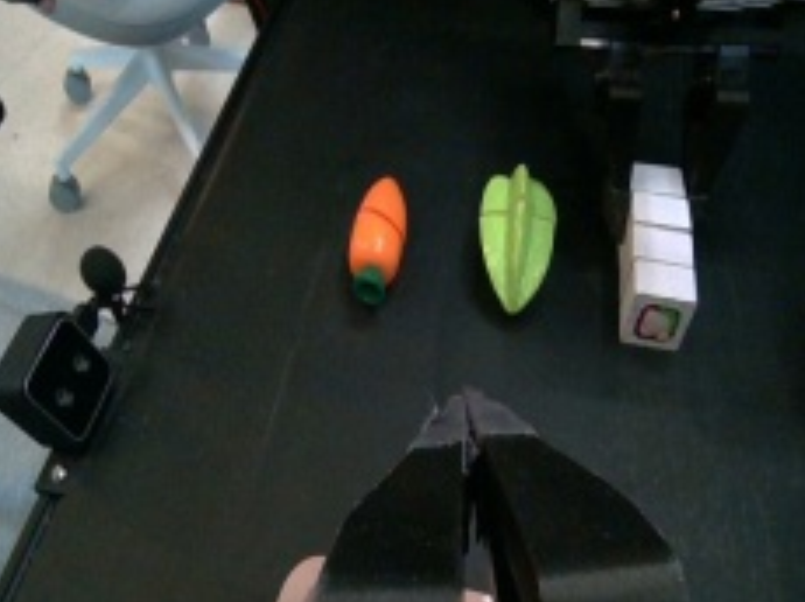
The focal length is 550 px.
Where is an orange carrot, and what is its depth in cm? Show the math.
Position in the image: (379, 229)
Edge pixels: (352, 236), (404, 243)
Apparent size = √((404 - 352)² + (243 - 236)²) = 52 px
True size ≈ 3.3 cm
Depth = focal length · true size / apparent size = 550 · 3.3 / 52 = 34.9 cm
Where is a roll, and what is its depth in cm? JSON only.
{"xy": [659, 257], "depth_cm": 32.0}
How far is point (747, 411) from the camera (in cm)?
31.6
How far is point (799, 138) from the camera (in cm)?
43.4
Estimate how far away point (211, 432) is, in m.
0.313
